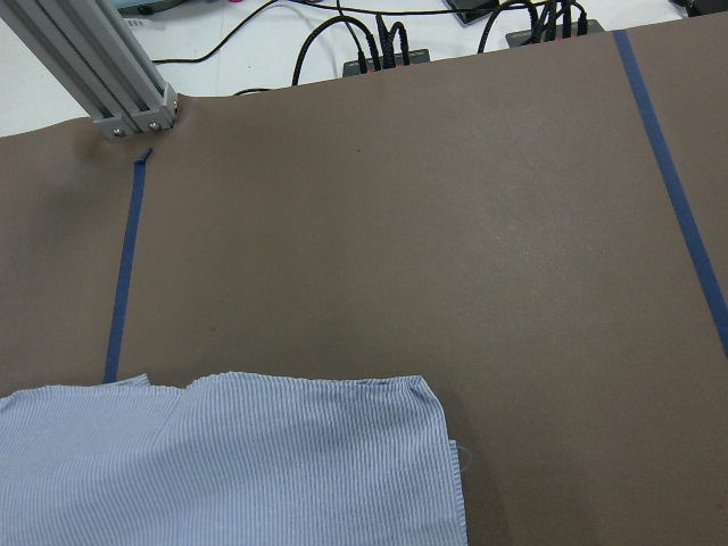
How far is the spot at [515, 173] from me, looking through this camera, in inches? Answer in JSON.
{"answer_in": 15.0}

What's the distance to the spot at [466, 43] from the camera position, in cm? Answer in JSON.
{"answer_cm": 58.5}

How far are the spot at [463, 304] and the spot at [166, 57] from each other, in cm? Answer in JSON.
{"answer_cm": 52.7}

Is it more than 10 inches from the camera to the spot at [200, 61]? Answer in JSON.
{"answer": true}

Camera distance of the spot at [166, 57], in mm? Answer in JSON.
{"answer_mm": 657}

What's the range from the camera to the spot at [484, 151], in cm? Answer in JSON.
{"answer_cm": 39.5}

